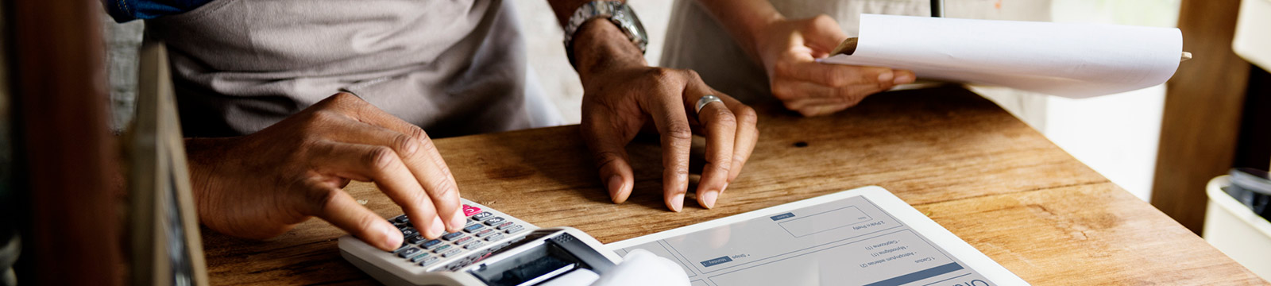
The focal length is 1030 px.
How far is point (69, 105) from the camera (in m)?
0.34
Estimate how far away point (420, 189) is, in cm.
70.0
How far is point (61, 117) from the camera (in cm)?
34.1
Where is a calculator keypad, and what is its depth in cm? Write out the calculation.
Location: (453, 241)
Edge pixels: (393, 252), (524, 226)
Size in pixels = √((524 − 393)² + (252 − 226)²) = 134 px
Physical size ≈ 9.0 cm
Distance = focal length × physical size ÷ size in pixels = 1030 × 9.0 ÷ 134 = 69.2 cm
